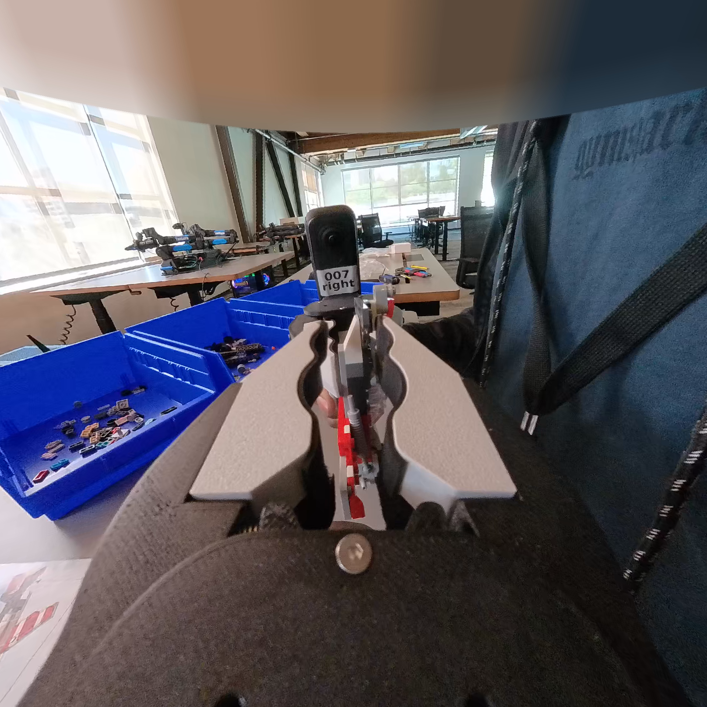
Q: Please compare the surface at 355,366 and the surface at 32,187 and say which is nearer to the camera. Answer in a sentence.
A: The surface at 355,366 is closest.
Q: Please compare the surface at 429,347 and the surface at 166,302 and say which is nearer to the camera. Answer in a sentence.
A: The surface at 429,347 is closest.
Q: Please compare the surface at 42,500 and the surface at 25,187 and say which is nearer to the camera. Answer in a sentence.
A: The surface at 42,500 is closest.
